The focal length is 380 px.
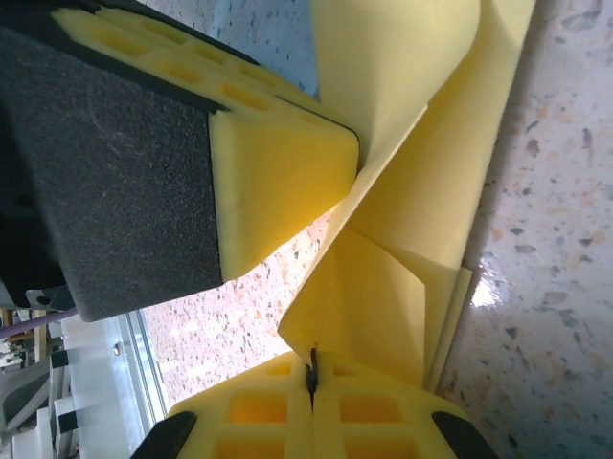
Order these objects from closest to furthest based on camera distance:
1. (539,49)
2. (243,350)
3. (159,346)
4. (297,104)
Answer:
(539,49) → (297,104) → (243,350) → (159,346)

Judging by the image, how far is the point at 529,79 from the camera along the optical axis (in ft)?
0.205

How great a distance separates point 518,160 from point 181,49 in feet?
0.230

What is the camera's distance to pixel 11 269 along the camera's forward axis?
8.1 cm

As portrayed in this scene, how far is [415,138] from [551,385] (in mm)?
51

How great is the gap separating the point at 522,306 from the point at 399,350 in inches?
1.12

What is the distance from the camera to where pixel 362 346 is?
0.302ft

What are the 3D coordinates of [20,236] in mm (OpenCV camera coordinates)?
(-63, 1, 81)

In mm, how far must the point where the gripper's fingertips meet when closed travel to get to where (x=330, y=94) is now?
70

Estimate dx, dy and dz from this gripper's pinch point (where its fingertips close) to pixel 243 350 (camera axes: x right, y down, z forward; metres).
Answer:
(-0.027, 0.012, 0.055)

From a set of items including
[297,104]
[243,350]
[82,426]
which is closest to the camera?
[297,104]

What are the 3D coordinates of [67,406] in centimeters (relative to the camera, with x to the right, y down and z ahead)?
(-42.9, 31.0, 66.1)

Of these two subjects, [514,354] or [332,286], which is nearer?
[514,354]

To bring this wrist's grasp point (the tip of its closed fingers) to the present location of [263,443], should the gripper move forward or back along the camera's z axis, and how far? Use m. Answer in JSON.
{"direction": "back", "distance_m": 0.035}

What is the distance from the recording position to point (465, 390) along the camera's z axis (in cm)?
7.5

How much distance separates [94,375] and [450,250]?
1.608 ft

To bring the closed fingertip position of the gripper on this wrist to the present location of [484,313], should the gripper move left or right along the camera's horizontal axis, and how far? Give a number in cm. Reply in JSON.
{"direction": "right", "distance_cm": 3.2}

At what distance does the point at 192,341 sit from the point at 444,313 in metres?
0.151

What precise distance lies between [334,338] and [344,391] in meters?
0.025

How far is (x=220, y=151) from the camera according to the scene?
0.061 m

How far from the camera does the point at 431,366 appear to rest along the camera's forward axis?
0.080 m

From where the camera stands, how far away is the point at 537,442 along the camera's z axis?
0.065 m

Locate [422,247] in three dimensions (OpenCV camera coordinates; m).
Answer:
(0.024, 0.003, 0.078)

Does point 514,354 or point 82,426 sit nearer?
point 514,354

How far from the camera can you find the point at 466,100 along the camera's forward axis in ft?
0.224

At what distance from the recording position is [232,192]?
0.065 meters
